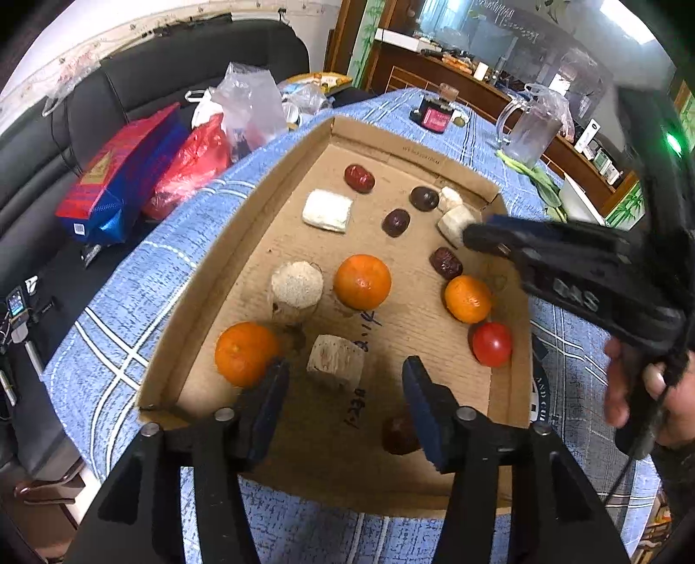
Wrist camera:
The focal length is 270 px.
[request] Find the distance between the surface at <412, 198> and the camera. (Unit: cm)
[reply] 23.4 centimeters.
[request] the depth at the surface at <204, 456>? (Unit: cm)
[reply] 5.5 centimeters.
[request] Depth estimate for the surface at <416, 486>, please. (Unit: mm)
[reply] 122 millimeters.
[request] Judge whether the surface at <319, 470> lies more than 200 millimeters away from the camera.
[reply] No.
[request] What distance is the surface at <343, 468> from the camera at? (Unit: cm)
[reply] 12.0 centimeters.
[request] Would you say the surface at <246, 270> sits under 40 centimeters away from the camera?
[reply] Yes.
